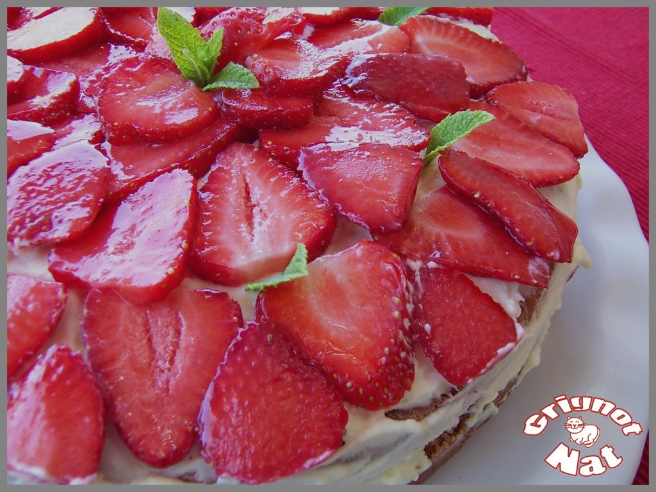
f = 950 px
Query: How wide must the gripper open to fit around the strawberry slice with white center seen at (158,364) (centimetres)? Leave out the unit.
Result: 3.2
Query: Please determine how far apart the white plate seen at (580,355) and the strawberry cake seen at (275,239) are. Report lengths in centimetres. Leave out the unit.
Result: 11.5
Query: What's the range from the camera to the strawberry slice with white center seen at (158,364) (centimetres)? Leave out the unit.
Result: 23.4
